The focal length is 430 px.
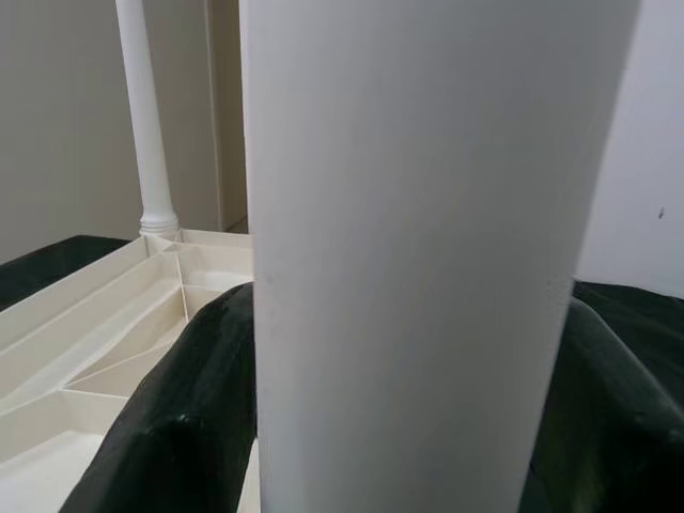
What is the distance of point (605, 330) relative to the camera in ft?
0.23

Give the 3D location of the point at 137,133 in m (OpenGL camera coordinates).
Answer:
(-0.250, 0.143, -0.526)

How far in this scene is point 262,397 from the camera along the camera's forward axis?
6.5 centimetres

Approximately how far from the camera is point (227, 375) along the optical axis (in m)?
0.06

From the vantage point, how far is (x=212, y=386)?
2.39 inches

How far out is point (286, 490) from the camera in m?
0.07

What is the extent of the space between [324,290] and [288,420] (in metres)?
0.02

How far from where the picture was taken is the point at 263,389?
0.06 m

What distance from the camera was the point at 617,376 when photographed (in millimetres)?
62

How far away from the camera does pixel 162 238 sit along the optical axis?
540 millimetres

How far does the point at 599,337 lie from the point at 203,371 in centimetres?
6.1

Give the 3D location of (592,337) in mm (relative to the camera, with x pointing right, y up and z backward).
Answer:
(39, -14, -68)

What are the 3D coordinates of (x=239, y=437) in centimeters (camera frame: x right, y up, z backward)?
(-1.5, -2.8, -6.5)

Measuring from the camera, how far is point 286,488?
0.219 ft
